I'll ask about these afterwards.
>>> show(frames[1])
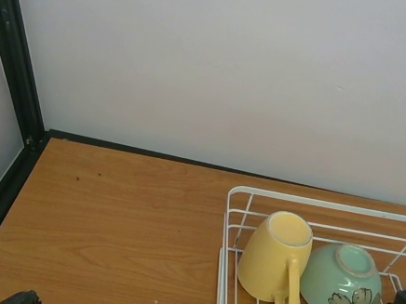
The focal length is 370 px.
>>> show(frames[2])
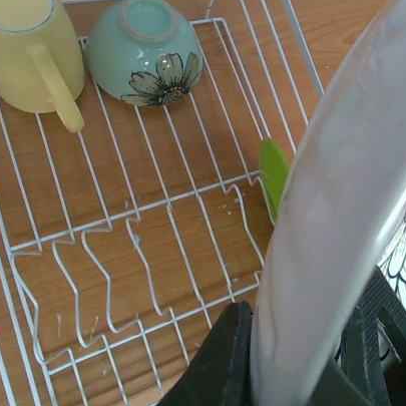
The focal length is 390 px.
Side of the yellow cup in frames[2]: left.
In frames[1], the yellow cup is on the right.
